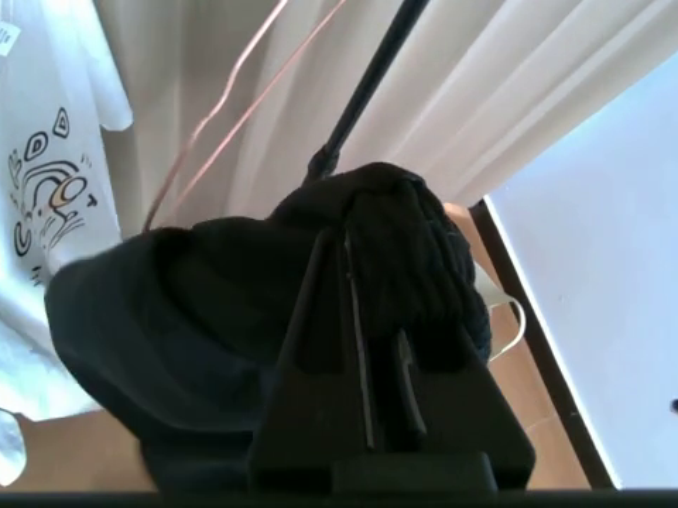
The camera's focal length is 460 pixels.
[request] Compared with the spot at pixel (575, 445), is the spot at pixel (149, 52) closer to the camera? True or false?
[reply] True.
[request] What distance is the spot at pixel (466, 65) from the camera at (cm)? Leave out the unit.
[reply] 88.8
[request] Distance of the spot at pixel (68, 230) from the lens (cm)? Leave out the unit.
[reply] 65.8
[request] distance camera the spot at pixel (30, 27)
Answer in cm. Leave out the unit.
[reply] 40.8
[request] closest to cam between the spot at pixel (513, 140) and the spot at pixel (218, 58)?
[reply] spot at pixel (218, 58)
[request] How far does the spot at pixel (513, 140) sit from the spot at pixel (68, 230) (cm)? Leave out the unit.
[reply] 117.4
